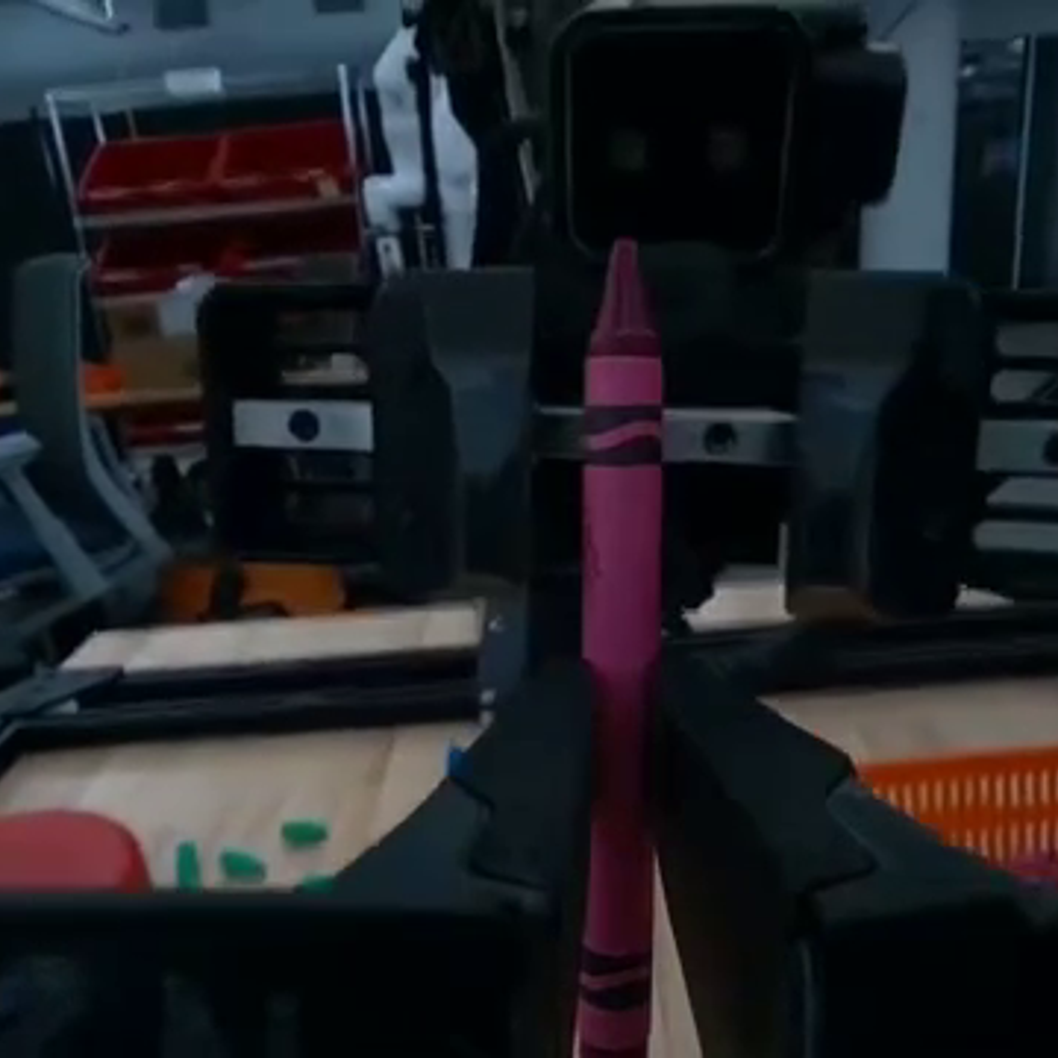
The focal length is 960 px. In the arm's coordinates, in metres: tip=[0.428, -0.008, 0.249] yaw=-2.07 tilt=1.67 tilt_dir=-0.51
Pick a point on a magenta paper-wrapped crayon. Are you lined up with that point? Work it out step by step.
Magenta paper-wrapped crayon: at (624, 348)
Where the gripper would land if it went straight down: (638, 703)
Offset right in the picture ≈ 0.000 m
Offset up in the picture ≈ 0.001 m
Picture right, in the arm's axes = (cos(yaw), sin(yaw)) = (cos(-2.07), sin(-2.07)) = (-0.479, -0.878)
Picture up, in the arm's axes = (-sin(yaw), cos(yaw)) = (0.878, -0.479)
Move = offset right × picture right + offset up × picture up = 0.000 × (-0.479, -0.878) + 0.001 × (0.878, -0.479) = (0.001, 0.000) m
Goal = tip + move = (0.428, -0.008) + (0.001, 0.000) = (0.429, -0.008) m
Length of the move = √(0.001² + 0.000²) = 0.001 m
Lined up (within 0.02 m)? 0.001 < 0.02, so yes
